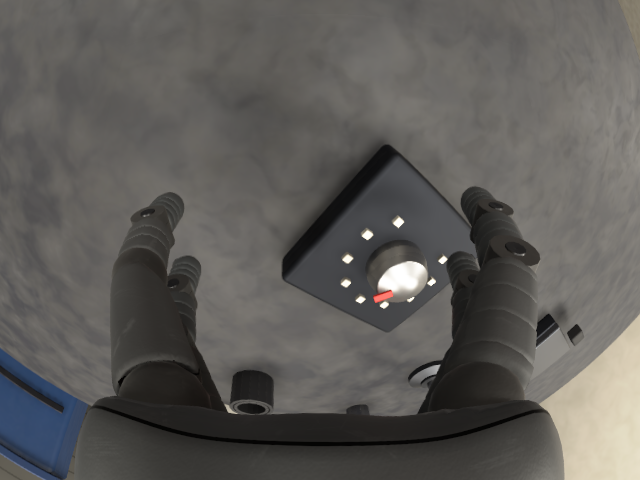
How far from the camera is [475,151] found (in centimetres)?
20.5

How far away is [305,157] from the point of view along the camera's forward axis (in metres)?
0.200

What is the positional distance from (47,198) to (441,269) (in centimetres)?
37.4

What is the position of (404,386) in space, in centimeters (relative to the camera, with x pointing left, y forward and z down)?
(-13.4, 40.4, 23.3)

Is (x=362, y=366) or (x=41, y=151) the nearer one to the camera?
(x=41, y=151)

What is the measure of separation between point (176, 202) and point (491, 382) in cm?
13.3

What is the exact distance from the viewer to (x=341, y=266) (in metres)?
0.218

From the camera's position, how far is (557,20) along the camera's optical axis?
13.6cm

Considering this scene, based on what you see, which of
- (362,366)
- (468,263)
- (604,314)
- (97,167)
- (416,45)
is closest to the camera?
(468,263)

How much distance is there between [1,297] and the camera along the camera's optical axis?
24.6 centimetres

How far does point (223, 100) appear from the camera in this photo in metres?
0.171

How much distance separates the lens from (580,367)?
0.595m

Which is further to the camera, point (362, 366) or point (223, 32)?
point (362, 366)

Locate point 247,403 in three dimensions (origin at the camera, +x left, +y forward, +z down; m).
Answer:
(0.098, 0.337, 0.220)

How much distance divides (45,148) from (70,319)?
23.7 centimetres

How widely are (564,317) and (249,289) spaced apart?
531 millimetres

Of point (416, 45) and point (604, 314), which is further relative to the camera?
point (604, 314)

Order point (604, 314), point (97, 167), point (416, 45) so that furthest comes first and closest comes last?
point (604, 314) → point (97, 167) → point (416, 45)

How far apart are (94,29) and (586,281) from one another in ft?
2.229

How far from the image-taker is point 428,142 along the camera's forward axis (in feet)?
0.656

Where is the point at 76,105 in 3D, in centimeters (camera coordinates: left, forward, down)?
(19.1, 15.1, -10.6)

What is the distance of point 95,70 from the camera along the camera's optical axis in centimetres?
14.1

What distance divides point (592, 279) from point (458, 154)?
39.8 cm
